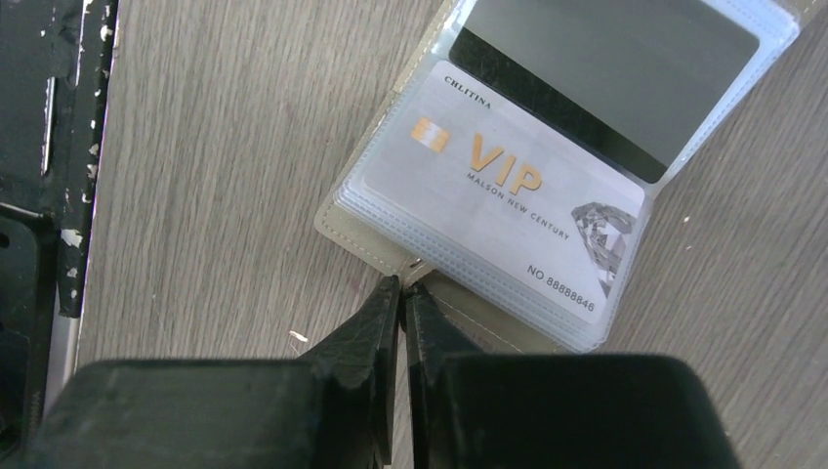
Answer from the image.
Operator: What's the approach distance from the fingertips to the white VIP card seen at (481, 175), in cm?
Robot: 1.7
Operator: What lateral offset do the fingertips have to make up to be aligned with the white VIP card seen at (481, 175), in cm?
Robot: 2.6 to the right
